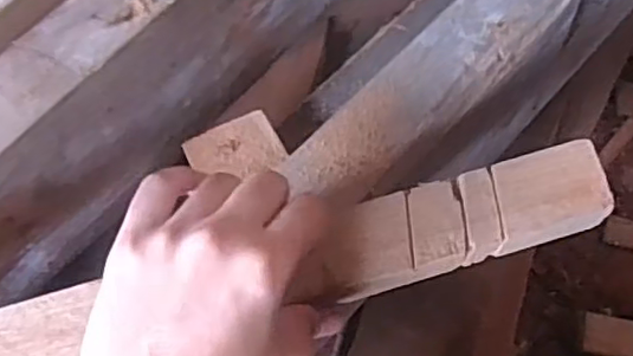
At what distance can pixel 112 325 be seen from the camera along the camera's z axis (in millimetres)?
270

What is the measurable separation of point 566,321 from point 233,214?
0.547m

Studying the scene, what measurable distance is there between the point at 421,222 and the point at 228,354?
0.120m

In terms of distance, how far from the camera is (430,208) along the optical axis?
0.345m

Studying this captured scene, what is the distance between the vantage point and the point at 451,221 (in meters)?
0.341

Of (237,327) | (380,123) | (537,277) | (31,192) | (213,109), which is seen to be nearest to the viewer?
(237,327)

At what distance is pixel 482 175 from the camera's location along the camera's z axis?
0.351 meters

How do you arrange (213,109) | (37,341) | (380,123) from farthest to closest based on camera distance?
1. (213,109)
2. (380,123)
3. (37,341)

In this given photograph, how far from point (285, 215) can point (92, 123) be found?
211 millimetres

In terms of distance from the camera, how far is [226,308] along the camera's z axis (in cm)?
26.1

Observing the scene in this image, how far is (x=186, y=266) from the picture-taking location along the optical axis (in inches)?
10.48

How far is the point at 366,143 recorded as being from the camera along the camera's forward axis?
1.274 feet

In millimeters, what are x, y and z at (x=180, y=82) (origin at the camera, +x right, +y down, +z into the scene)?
(-92, -64, 498)

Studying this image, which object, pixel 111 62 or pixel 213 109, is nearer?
pixel 111 62

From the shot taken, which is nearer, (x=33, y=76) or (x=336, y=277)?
(x=336, y=277)

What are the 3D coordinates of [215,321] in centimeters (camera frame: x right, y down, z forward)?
(-3.6, 5.1, 26.0)

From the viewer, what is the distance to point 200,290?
10.35 inches

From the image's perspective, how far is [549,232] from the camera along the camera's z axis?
0.337 meters

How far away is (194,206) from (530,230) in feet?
0.509

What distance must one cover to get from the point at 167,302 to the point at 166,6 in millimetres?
236

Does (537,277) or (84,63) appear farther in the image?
(537,277)

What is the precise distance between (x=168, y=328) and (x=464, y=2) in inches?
10.68

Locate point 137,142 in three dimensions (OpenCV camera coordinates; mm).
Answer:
(-119, -24, 494)
